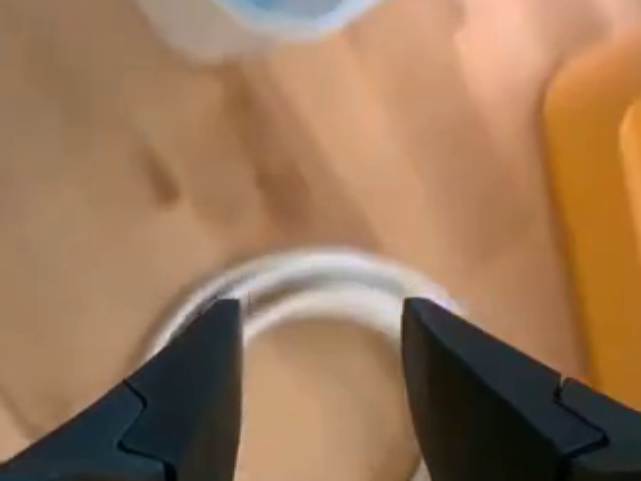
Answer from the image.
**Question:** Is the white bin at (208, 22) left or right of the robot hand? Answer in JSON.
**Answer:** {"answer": "left"}

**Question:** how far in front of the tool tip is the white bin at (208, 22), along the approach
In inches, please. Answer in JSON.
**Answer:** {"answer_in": 5.0}

